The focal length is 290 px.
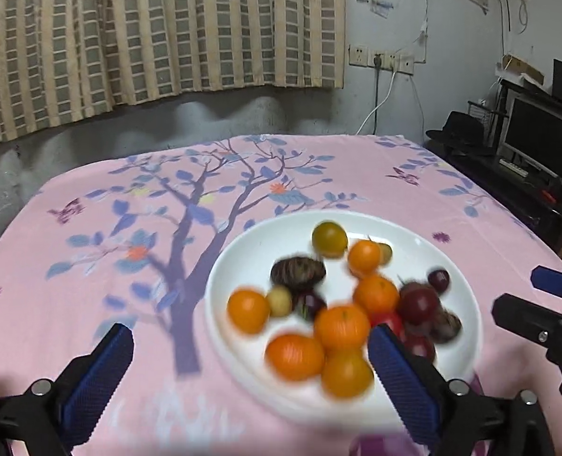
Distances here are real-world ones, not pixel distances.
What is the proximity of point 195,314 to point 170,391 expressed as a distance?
0.079 m

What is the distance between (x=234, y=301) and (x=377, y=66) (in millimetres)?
1188

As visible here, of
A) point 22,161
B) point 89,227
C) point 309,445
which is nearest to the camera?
point 309,445

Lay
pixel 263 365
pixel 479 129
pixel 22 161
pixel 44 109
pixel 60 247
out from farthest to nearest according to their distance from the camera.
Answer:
pixel 479 129 > pixel 22 161 > pixel 44 109 > pixel 60 247 > pixel 263 365

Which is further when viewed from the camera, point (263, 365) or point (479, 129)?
point (479, 129)

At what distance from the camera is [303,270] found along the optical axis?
0.263 metres

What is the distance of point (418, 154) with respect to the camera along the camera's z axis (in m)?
0.613

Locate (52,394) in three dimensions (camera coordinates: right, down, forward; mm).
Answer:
(-61, 45, 51)

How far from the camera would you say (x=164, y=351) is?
0.214m

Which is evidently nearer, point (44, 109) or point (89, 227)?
point (89, 227)

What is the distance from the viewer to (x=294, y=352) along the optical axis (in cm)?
18.1

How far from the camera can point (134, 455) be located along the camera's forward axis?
0.443 ft

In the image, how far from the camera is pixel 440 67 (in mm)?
1079

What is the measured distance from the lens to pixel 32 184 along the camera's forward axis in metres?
0.842

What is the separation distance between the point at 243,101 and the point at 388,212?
0.775 meters

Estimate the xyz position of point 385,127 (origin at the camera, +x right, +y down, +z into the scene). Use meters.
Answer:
(0.464, -0.442, 1.166)

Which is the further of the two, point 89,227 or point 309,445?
point 89,227

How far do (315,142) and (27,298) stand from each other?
61.3 centimetres

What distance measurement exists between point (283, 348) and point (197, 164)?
0.421 meters

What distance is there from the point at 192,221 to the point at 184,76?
0.727 metres

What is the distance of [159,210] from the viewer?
1.271 ft

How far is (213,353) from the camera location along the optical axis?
215 mm

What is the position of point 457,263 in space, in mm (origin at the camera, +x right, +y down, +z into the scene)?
(227, 41, 318)
